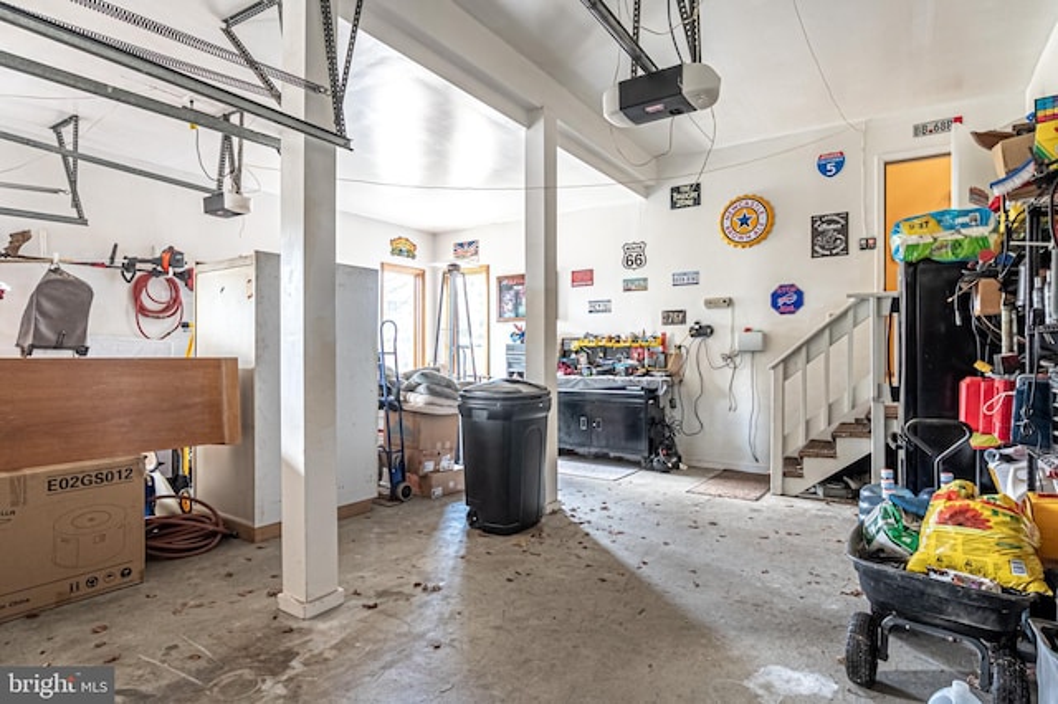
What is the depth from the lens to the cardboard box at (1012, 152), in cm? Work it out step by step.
Edges: (992, 157), (1033, 145)
Real span across the view ≈ 20.6 cm
Span in pixels = √((1033 - 992)² + (157 - 145)²) = 43 px
Focal length ≈ 560 px
Depth = focal length · real span / span in pixels = 560 · 20.6 / 43 = 268.3 cm
